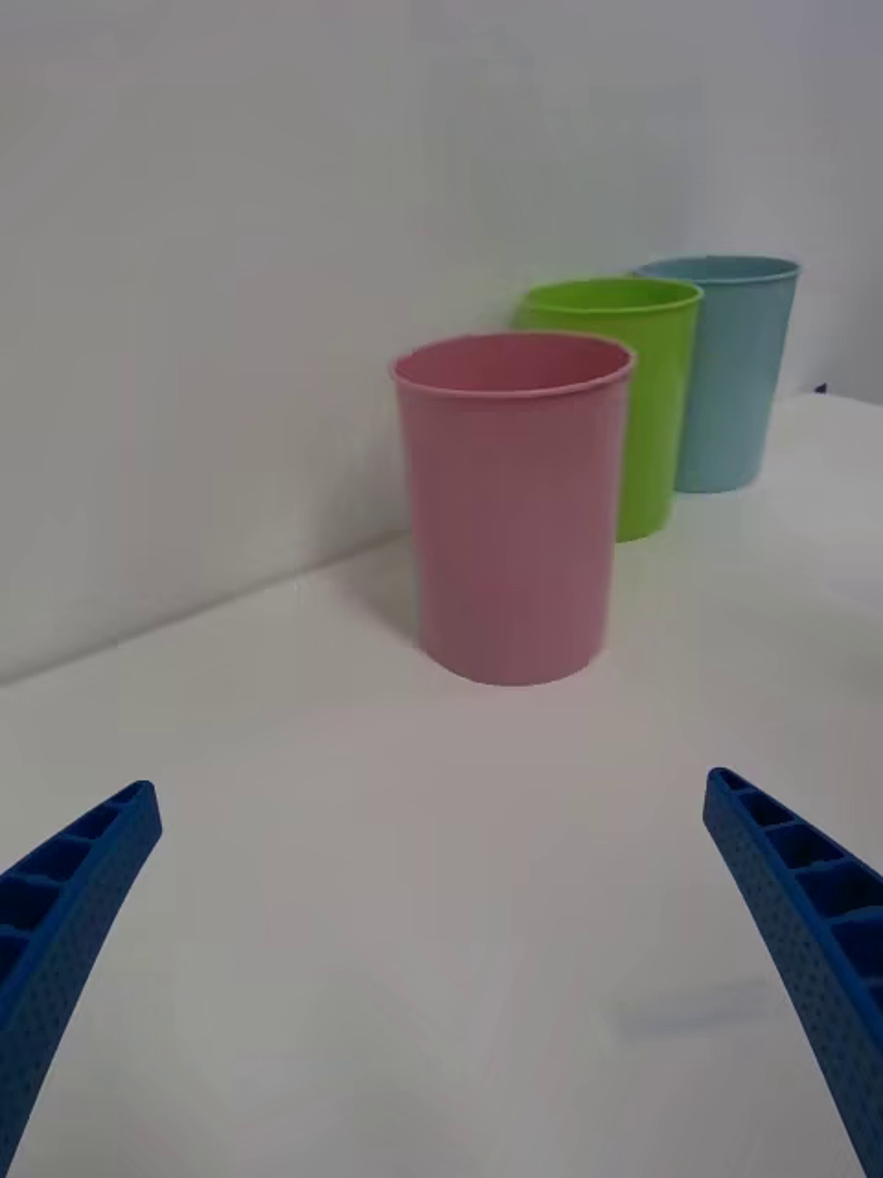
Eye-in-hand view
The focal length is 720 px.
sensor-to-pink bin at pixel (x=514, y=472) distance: 45 cm
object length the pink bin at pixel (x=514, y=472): 27 cm
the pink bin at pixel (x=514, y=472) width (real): 14 cm
